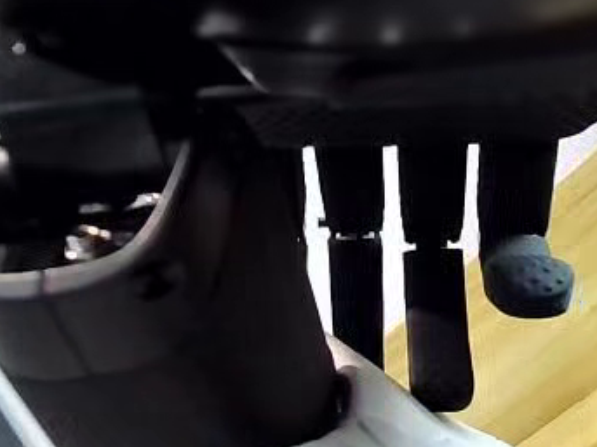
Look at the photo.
Query: Please report the distance between the lens and the point at (557, 105). Use cm. Use a full sentence.
Result: The point at (557, 105) has a depth from the camera of 6.2 cm.
Query: Estimate depth: the point at (328, 360). Use cm. Use a full sentence.
Result: The z-distance from the camera to the point at (328, 360) is 8.3 cm.
Query: For the log: distance between the point at (221, 416) and the point at (413, 303) in cm? Use a full sentence.
Result: The real-world distance between the point at (221, 416) and the point at (413, 303) is approximately 6.2 cm.
Query: Please report the distance between the lens and the point at (441, 395). Use cm. Use a full sentence.
Result: The image puts the point at (441, 395) at a depth of 11.2 cm.
Query: I need the actual distance from the point at (573, 112) to the point at (557, 105), not the on-screen one. Use cm. Use a full sentence.
Result: The point at (557, 105) lies at a distance from the point at (573, 112) of about 0.4 cm.
Query: How far into the scene is the point at (221, 416), counting from the camera in cm? Tell me briefly.
Result: The point at (221, 416) is at a depth of 6.8 cm.
Query: Could you estimate how much farther the point at (413, 303) is from the camera than the point at (295, 129) in cm? Use a full sentence.
Result: From the camera, the point at (413, 303) is more distant than the point at (295, 129) by 4.7 cm.
